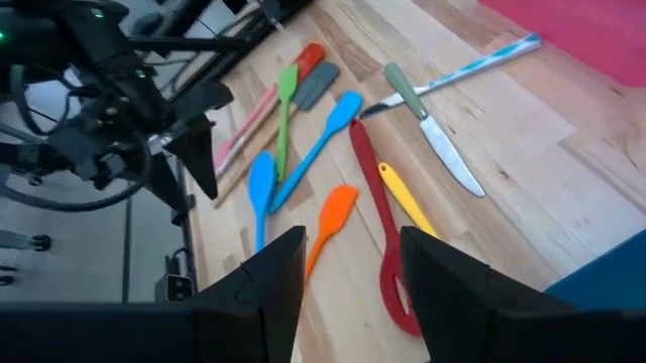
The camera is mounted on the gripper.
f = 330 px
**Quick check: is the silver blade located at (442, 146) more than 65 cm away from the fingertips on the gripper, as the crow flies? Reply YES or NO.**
NO

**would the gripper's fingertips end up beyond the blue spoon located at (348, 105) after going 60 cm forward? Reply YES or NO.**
YES

